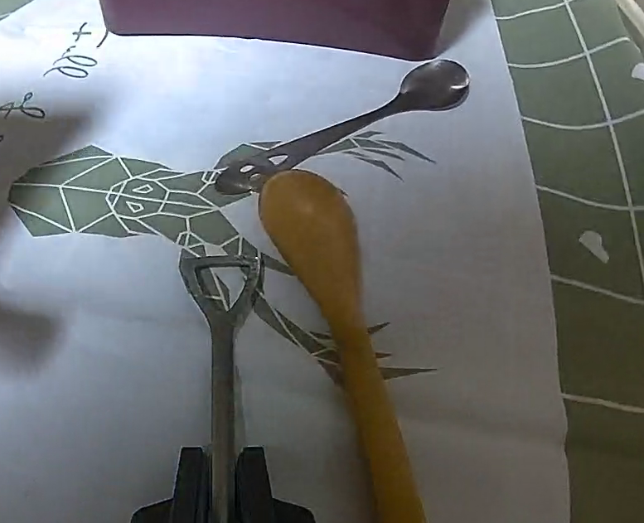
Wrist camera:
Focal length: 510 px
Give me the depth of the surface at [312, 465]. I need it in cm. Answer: 12.3 centimetres
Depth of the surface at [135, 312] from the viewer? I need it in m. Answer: 0.144 metres
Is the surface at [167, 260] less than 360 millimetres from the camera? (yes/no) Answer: Yes
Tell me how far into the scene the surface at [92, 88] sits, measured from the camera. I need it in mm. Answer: 213 millimetres
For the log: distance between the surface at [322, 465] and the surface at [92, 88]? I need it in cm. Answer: 19.3 centimetres
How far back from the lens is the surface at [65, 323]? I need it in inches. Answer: 5.5 inches
